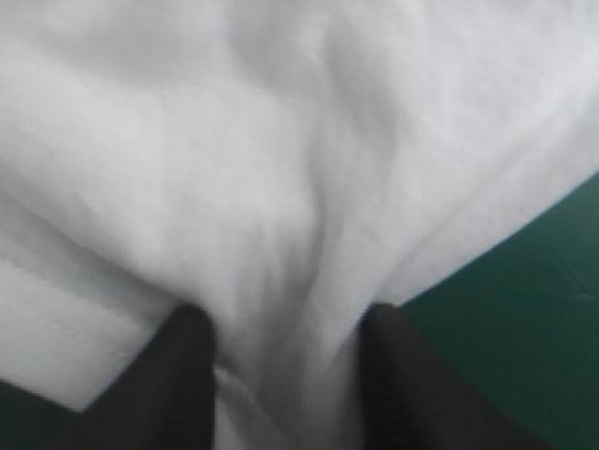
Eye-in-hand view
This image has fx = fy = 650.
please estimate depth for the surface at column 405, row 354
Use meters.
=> 0.099 m
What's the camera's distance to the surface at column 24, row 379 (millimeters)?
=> 117 mm
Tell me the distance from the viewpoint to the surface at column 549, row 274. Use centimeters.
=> 11.0 cm
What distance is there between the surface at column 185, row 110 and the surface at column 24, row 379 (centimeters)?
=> 5.7 cm
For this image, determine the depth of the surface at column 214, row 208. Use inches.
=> 4.1 in
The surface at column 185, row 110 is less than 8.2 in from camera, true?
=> Yes
